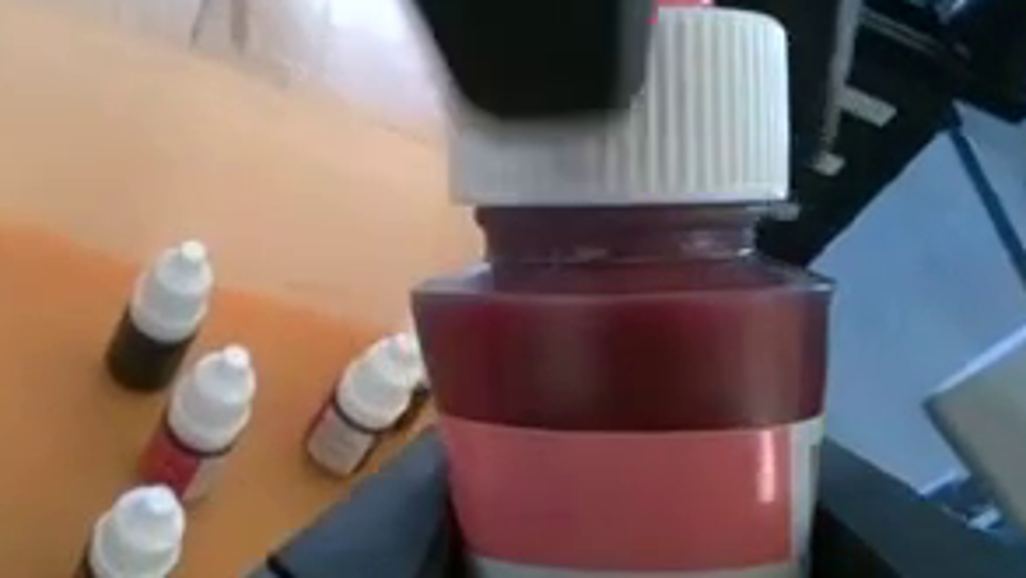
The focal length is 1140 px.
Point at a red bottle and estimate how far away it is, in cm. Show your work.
Pixel: (628, 345)
Opposite edges: (447, 444), (814, 451)
Size in the image = sqrt((814 - 447)**2 + (451 - 444)**2) = 367 px
Actual size ~ 2.8 cm
Depth = focal length * actual size / size in the image = 1140 * 2.8 / 367 = 8.7 cm
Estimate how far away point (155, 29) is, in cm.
39.3
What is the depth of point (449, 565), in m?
0.082
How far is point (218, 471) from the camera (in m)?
0.278
